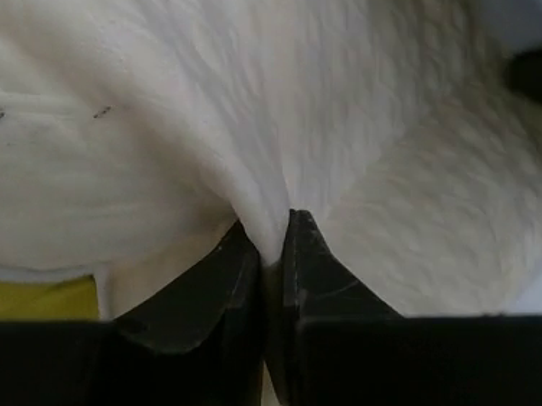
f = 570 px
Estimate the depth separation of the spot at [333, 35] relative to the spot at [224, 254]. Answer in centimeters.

10.8 centimetres

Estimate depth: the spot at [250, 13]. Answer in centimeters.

19.8 centimetres

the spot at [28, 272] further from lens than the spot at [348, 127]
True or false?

False

